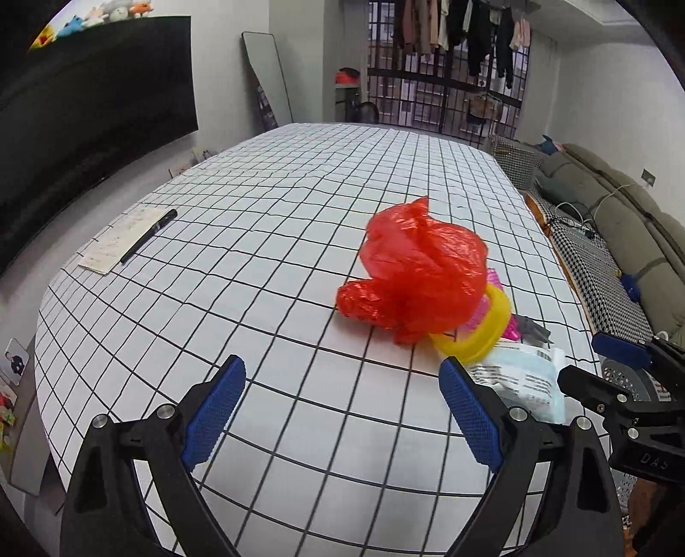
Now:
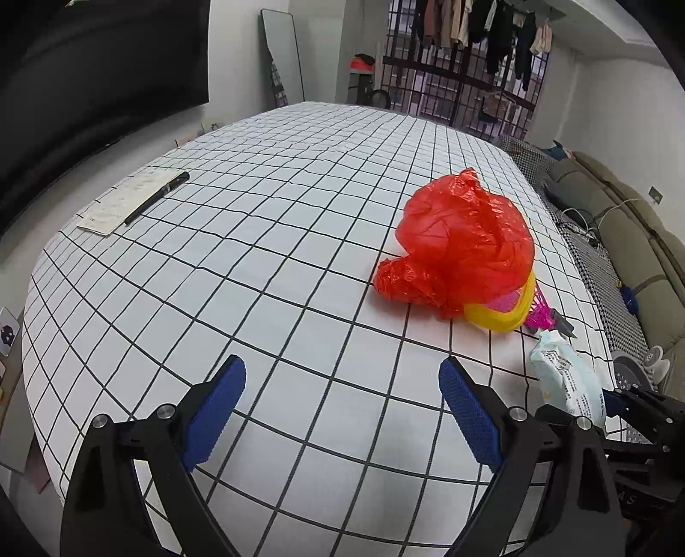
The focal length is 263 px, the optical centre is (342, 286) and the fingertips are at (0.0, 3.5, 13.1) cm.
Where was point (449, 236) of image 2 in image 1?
[400, 263]
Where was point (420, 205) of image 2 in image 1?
[373, 235]
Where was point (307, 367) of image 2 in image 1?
[276, 388]
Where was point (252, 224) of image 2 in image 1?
[231, 259]
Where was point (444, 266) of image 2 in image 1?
[397, 292]
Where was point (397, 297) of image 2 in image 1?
[360, 320]
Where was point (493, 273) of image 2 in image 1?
[442, 297]
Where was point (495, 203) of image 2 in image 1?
[441, 232]
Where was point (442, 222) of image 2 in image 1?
[393, 250]
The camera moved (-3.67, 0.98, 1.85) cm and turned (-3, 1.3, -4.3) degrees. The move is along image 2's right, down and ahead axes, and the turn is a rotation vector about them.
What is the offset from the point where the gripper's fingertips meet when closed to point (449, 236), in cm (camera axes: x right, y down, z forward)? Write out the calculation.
In image 1: (400, 263)
Lens distortion: too large to triangulate
Depth by eye ~ 16.1 cm
Right of the camera ~ 7.0 cm
Down from the camera ~ -3.3 cm
Offset = (right, down, depth) - fingertips = (7.0, -3.3, 16.1) - (0.0, 3.5, 13.1) = (7.0, -6.8, 3.0) cm
Would closing now pinch that exact spot? no
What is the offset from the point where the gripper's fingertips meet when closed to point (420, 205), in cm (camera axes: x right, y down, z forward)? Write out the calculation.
In image 1: (373, 235)
Lens distortion: too large to triangulate
Depth by eye ~ 17.4 cm
Right of the camera ~ 5.5 cm
Down from the camera ~ -5.7 cm
Offset = (right, down, depth) - fingertips = (5.5, -5.7, 17.4) - (0.0, 3.5, 13.1) = (5.5, -9.2, 4.3) cm
Would closing now pinch that exact spot? no
